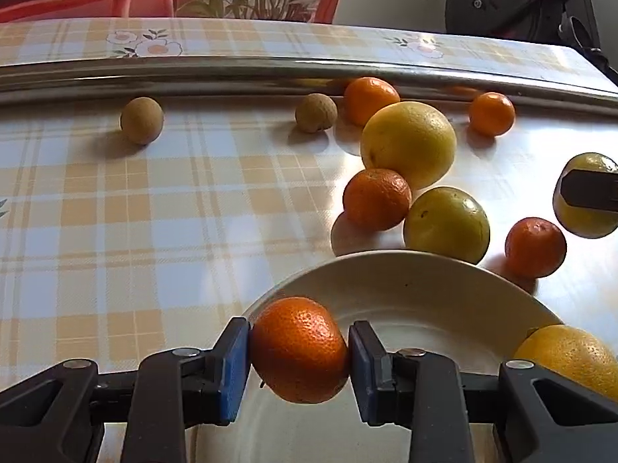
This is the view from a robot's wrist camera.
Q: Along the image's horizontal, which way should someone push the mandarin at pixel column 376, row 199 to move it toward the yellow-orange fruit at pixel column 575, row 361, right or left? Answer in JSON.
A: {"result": "right"}
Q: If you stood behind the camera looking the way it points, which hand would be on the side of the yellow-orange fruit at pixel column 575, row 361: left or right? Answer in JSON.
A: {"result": "right"}
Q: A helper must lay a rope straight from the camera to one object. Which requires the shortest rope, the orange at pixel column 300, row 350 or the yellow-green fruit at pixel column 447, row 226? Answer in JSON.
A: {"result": "the orange"}
